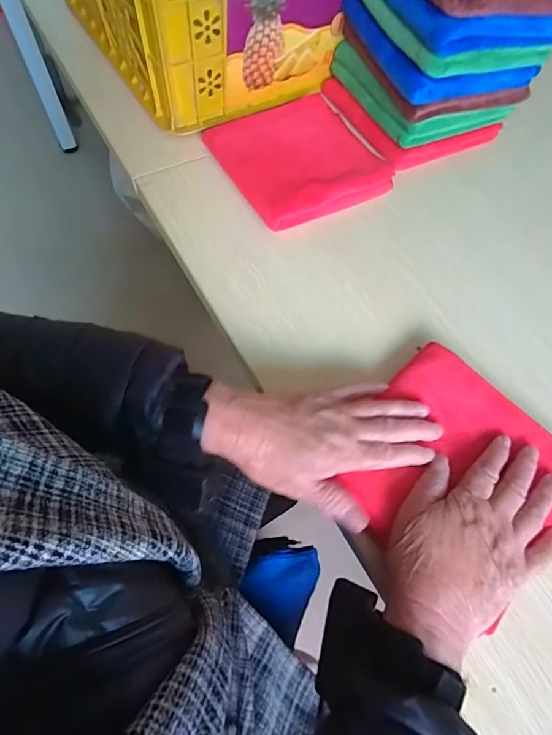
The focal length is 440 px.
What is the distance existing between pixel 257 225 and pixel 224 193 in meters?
0.05

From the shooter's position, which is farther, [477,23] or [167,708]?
[477,23]

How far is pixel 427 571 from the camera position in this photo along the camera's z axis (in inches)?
11.07

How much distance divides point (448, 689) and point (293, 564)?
0.35 metres

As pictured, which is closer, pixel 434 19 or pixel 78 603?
pixel 78 603

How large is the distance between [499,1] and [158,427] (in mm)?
480

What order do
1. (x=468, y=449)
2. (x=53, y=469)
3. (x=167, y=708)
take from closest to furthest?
1. (x=167, y=708)
2. (x=53, y=469)
3. (x=468, y=449)

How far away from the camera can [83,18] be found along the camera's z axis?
689mm

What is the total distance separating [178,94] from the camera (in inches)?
20.56

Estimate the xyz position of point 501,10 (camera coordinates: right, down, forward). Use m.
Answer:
(0.209, -0.332, 0.407)

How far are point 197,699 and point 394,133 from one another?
572 millimetres

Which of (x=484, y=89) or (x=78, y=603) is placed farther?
(x=484, y=89)

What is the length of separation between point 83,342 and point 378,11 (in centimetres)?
47.3

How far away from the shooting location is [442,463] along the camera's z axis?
34.0cm

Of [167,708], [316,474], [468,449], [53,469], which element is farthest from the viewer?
[468,449]

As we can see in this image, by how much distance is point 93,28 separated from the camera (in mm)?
653

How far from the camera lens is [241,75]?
1.778ft

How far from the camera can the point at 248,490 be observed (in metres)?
0.50

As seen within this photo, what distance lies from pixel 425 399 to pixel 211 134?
41.6cm

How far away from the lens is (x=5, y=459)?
164mm

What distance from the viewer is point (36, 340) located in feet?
1.06

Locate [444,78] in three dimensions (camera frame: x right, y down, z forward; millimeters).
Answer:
(176, -302, 458)

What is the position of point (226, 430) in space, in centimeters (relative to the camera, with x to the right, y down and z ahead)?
(-3.5, 4.5, 30.8)
